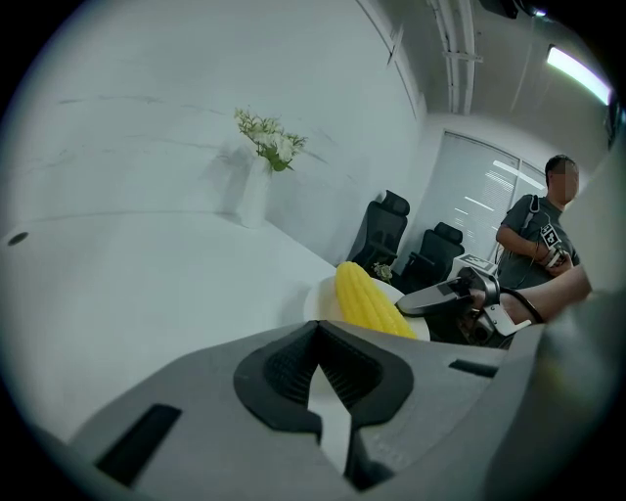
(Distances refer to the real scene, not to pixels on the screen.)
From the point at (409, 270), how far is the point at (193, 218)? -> ~188.8 cm
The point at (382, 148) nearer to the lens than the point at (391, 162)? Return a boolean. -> true
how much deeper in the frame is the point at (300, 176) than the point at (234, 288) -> ~42.5 cm
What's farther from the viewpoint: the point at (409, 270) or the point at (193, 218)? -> the point at (409, 270)
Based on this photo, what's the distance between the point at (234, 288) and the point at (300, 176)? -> ~57.7 cm
